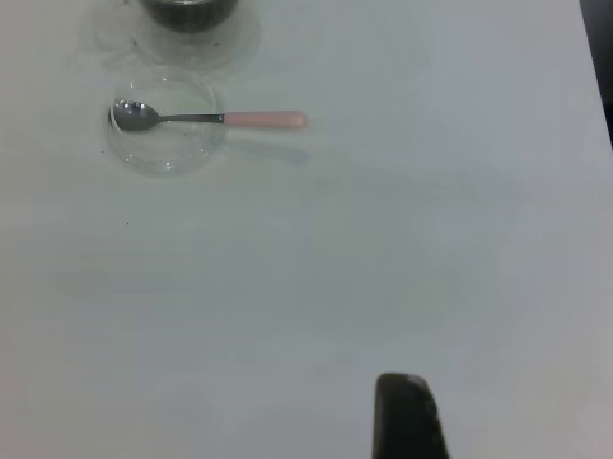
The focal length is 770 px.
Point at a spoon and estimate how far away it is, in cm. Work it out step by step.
Pixel: (132, 115)
Edge pixels: (110, 116), (305, 116)
Apparent size = 305 - 110 = 195 px
Real size ≈ 14.1 cm
Distance = focal length · real size / apparent size = 770 · 14.1 / 195 = 55.7 cm
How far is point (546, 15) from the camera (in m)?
0.615
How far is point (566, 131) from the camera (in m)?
0.561
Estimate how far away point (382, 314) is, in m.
0.491
